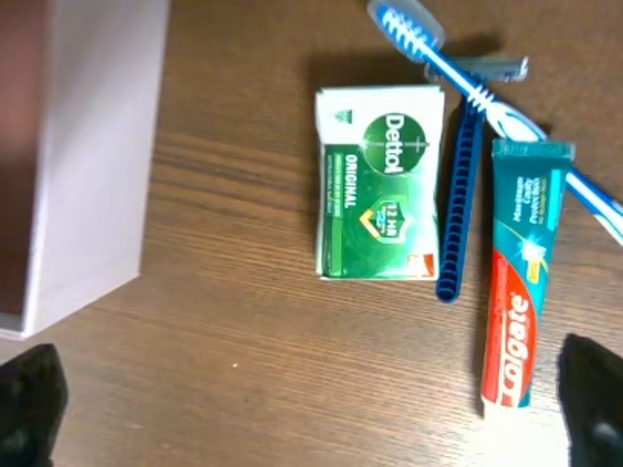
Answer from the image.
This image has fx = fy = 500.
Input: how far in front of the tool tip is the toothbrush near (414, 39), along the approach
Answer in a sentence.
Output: The toothbrush near (414, 39) lies ahead of the gripper tips, along the gripper axis, by 157 millimetres.
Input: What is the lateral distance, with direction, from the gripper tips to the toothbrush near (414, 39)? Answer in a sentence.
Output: In the left-right direction, the toothbrush near (414, 39) is displaced from the claw by 53 millimetres to the right.
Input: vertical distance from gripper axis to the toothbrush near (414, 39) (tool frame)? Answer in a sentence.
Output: The up/down offset of the toothbrush near (414, 39) from the tool axis, in the gripper's own frame, is 41 millimetres up.
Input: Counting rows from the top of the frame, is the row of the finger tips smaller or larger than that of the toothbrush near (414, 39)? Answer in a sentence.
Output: The row number is larger for the finger tips.
